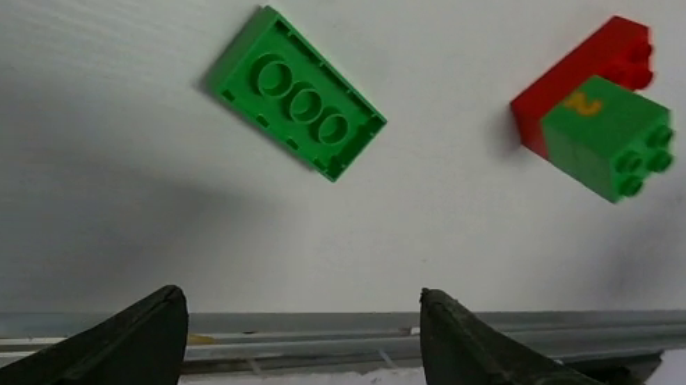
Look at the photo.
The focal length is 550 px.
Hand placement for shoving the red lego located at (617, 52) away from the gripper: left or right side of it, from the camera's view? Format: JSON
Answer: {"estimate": "left"}
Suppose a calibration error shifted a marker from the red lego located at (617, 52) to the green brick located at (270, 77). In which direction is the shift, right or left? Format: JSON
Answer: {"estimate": "left"}
